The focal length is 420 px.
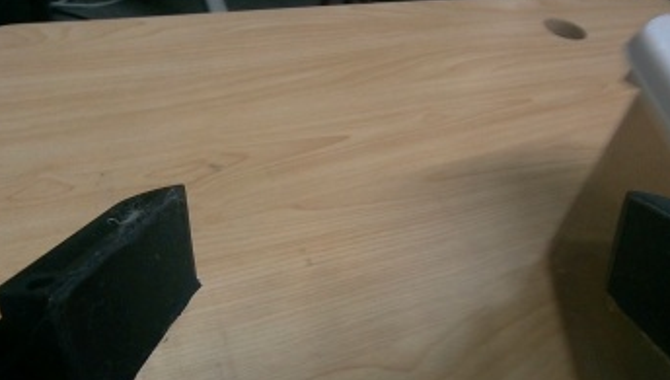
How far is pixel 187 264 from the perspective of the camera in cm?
8.8

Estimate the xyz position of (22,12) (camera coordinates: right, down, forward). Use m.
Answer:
(-0.805, -0.458, 1.133)

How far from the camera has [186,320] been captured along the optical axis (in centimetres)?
20.4

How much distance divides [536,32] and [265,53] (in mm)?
295

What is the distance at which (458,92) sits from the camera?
35.5 cm

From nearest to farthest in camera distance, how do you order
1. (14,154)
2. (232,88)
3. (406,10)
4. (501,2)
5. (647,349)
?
(647,349)
(14,154)
(232,88)
(406,10)
(501,2)

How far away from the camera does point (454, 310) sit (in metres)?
0.219

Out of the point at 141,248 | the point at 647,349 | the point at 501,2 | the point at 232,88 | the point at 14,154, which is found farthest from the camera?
the point at 501,2

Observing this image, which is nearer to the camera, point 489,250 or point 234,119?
point 489,250

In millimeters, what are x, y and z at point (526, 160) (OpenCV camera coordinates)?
(142, -22, 304)

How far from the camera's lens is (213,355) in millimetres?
195

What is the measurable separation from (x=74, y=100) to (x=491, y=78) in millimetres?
333

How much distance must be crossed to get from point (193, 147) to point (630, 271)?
257mm

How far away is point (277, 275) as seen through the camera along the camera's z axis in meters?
0.224

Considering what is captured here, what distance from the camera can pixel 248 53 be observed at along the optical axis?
0.364 meters

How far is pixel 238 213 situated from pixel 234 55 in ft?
0.561

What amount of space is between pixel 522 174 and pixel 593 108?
0.426 ft

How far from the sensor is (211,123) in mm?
300

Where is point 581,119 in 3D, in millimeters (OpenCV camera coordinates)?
(209, -60, 346)

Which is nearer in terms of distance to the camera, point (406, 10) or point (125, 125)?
point (125, 125)

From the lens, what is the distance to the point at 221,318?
20.6 centimetres

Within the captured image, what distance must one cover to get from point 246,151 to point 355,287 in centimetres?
12.0

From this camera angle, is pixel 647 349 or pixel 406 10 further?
pixel 406 10
